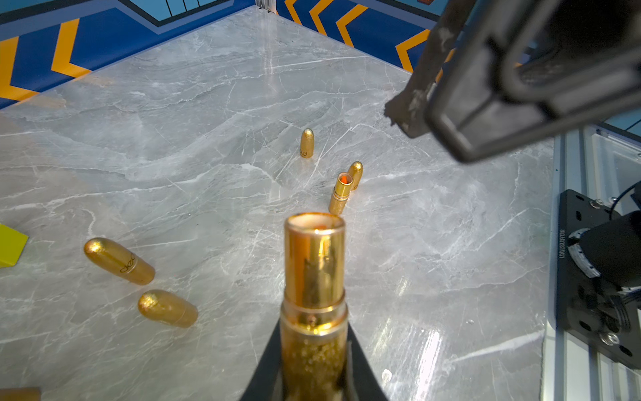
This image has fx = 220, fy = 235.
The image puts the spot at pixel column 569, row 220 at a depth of 11 inches.
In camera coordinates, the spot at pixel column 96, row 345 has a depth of 7 inches.
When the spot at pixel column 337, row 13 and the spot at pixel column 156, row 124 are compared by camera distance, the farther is the spot at pixel column 337, row 13.
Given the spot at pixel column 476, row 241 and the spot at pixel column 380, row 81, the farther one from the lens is the spot at pixel column 380, row 81.
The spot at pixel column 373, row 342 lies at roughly 8 inches from the camera.
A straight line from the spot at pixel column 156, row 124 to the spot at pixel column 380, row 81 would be 15 inches long.
